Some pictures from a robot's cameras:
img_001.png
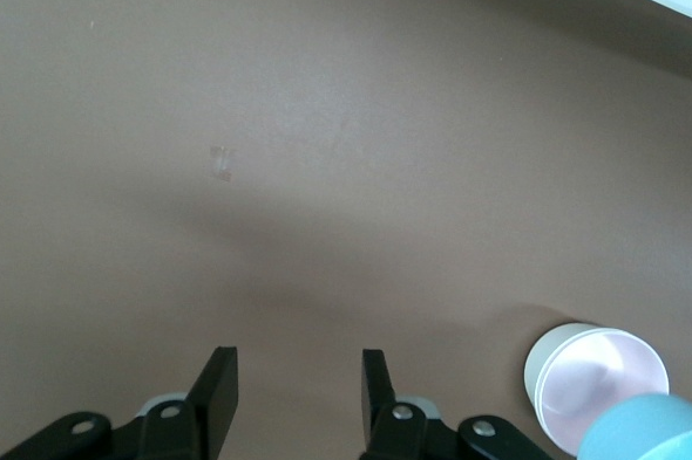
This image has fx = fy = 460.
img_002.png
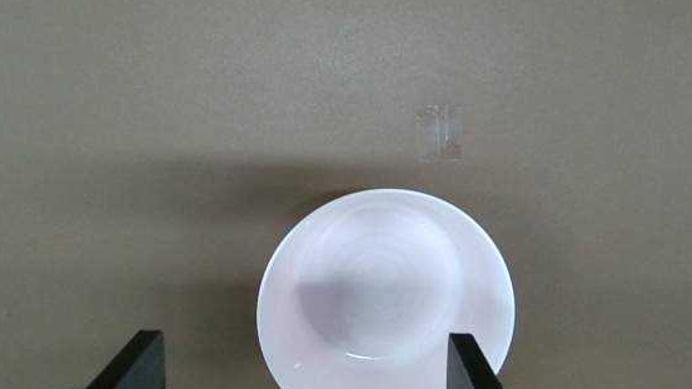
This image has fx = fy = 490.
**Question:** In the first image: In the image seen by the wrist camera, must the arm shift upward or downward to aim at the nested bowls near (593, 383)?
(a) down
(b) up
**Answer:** (a) down

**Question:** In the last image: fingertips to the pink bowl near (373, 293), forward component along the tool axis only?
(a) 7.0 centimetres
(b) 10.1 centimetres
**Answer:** (b) 10.1 centimetres

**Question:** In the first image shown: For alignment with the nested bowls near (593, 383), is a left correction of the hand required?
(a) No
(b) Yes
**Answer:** (a) No

